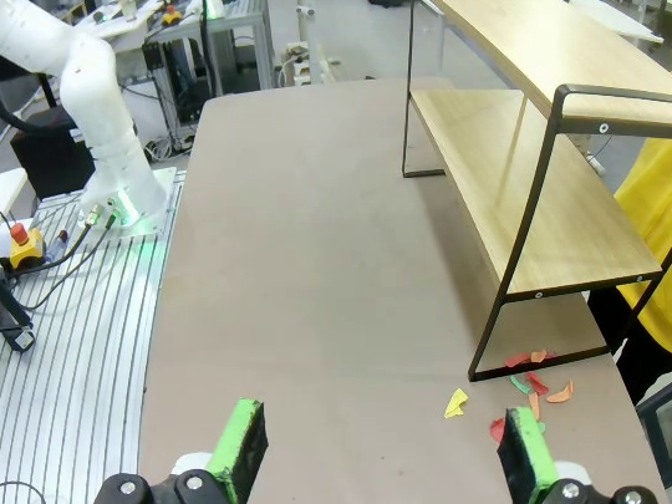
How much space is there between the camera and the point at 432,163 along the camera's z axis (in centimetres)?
76.4

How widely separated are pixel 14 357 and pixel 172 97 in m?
1.523

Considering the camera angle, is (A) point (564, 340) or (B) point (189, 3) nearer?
(A) point (564, 340)

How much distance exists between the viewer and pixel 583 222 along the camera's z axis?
15.55 inches

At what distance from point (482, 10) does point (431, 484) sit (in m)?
0.467

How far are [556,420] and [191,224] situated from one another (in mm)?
645

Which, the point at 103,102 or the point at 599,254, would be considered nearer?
the point at 599,254

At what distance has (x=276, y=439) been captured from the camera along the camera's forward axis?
472 mm

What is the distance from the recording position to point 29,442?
60.0 centimetres

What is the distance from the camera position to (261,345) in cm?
56.9

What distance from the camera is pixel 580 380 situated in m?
0.445

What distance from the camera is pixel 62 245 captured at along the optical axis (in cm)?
90.1

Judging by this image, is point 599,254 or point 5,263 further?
point 5,263

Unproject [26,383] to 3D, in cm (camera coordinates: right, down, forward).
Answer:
(-57.9, 23.4, 68.5)

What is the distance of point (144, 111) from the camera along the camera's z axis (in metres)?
2.186

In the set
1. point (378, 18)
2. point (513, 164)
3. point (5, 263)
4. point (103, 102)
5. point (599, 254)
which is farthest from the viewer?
point (378, 18)

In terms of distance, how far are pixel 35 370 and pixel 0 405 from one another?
0.344ft

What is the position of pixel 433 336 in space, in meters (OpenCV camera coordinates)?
(0.117, 0.101, 0.528)

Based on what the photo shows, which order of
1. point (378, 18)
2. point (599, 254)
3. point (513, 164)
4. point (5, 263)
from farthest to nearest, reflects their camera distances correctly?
point (378, 18)
point (5, 263)
point (513, 164)
point (599, 254)

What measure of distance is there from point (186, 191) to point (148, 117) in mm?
1590

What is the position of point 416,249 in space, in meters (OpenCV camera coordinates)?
(0.113, -0.004, 0.632)

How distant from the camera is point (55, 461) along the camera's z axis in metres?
0.576

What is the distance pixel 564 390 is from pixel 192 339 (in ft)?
1.559
